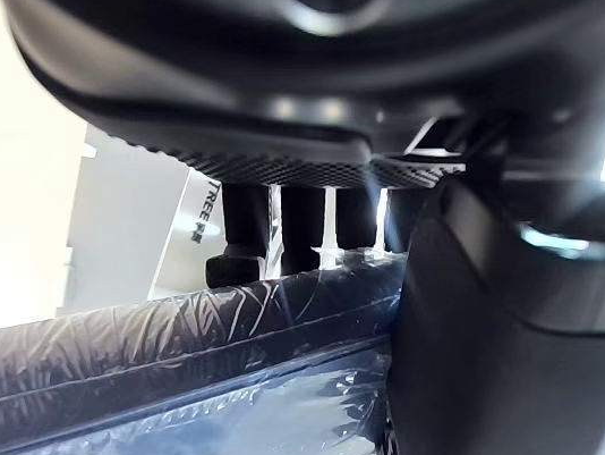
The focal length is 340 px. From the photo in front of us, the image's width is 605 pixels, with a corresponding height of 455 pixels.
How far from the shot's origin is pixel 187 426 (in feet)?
0.232

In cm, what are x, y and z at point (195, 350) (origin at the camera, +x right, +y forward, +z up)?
(-2.4, 7.6, -2.7)

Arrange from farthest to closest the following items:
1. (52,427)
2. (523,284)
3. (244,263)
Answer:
(244,263)
(52,427)
(523,284)

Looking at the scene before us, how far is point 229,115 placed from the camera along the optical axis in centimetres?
5.9

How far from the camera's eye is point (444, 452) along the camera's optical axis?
0.055 meters

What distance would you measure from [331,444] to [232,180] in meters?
0.073

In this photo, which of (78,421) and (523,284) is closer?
(523,284)

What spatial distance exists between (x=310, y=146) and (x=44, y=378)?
0.072 metres

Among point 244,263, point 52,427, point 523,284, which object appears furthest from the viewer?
point 244,263

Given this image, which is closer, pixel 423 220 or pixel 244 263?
pixel 423 220

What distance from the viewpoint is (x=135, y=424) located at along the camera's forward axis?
0.224ft

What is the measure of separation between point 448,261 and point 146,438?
0.070 meters

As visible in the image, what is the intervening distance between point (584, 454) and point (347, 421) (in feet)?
0.162

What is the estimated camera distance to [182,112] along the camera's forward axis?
0.061 meters

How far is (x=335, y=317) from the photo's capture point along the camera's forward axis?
0.080 m

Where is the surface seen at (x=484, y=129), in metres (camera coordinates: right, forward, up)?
(0.027, 0.050, 0.015)

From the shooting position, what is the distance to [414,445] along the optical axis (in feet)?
0.211

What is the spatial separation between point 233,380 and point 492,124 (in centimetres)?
6.8

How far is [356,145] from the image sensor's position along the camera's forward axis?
0.201 ft

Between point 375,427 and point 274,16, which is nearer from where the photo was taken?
point 274,16

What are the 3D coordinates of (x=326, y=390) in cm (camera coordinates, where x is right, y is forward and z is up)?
(0.6, 7.6, -3.9)

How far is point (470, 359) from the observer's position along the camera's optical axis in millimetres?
49
